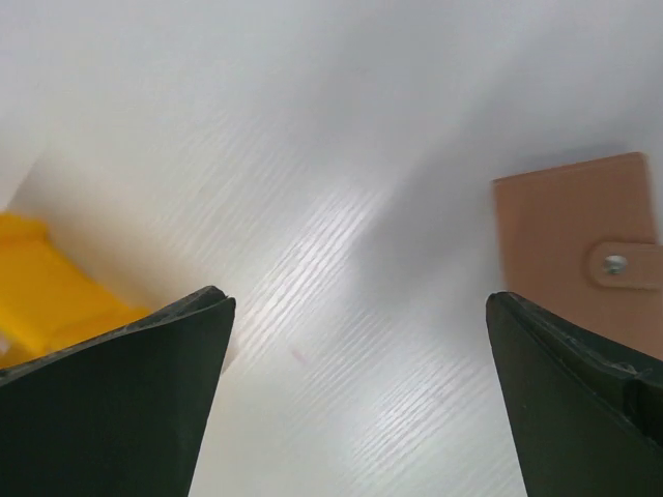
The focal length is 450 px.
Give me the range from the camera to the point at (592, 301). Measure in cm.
I'd say 21.1 cm.
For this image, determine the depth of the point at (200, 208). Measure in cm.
Looks like 27.5 cm.
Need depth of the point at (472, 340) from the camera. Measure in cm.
The depth is 24.7 cm.
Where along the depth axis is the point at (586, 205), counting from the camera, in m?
Depth: 0.208 m.
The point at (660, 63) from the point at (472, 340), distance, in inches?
Straight line: 6.9 in.
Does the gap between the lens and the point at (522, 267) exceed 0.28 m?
No.
